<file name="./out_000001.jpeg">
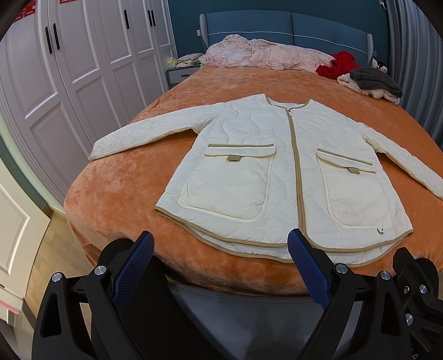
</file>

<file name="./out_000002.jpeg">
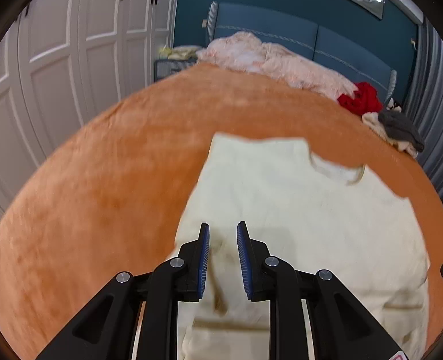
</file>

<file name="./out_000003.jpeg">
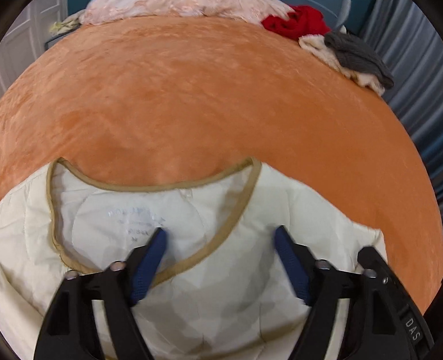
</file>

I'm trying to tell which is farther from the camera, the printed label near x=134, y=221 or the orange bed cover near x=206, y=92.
The orange bed cover.
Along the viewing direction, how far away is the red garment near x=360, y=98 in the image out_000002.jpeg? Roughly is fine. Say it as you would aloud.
Thirty-four inches.
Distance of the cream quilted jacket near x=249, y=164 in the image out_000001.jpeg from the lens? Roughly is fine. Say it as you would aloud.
Fourteen inches.
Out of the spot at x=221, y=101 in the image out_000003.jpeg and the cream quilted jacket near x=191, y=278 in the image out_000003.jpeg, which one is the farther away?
The spot at x=221, y=101 in the image out_000003.jpeg.
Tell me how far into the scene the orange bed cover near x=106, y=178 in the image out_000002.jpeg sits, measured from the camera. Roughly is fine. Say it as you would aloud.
Ten inches.
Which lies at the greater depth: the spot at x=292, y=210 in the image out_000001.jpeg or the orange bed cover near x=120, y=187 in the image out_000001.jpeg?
The orange bed cover near x=120, y=187 in the image out_000001.jpeg.
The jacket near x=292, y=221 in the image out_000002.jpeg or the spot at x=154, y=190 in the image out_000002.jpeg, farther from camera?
The spot at x=154, y=190 in the image out_000002.jpeg.
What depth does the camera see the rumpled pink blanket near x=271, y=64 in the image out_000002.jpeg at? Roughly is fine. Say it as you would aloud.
Thirty-seven inches.
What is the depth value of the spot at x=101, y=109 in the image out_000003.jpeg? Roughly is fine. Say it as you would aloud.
Seven inches.
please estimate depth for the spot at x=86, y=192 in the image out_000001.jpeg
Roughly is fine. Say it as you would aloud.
Fifteen inches.
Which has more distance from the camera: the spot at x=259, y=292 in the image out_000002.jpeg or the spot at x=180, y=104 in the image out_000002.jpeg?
The spot at x=180, y=104 in the image out_000002.jpeg.
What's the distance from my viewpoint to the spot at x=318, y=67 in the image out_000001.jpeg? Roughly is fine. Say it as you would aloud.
Forty-three inches.
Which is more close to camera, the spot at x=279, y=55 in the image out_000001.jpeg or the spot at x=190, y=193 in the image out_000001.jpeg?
The spot at x=190, y=193 in the image out_000001.jpeg.
